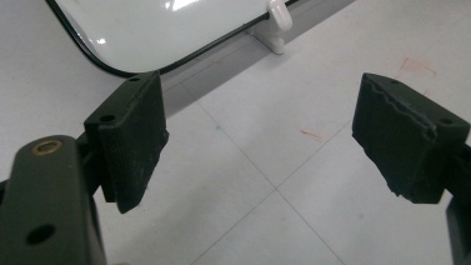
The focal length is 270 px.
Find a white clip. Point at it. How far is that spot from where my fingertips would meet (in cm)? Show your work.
Where the fingertips would meet: pixel (255, 103), depth ≈ 10.8 cm
White clip: pixel (267, 30), depth ≈ 19.3 cm
Ahead = object depth - fingertip depth = 19.3 - 10.8 = 8.5 cm
Right of the fingertips ≈ 1.2 cm
Down from the fingertips ≈ -5.5 cm
Total distance = √(ahead² + right² + down²) = √(8.5² + 1.2² + (-5.5)²) = 10.2 cm
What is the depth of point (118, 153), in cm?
7.5
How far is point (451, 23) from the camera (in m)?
0.245
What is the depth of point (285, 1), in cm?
18.6
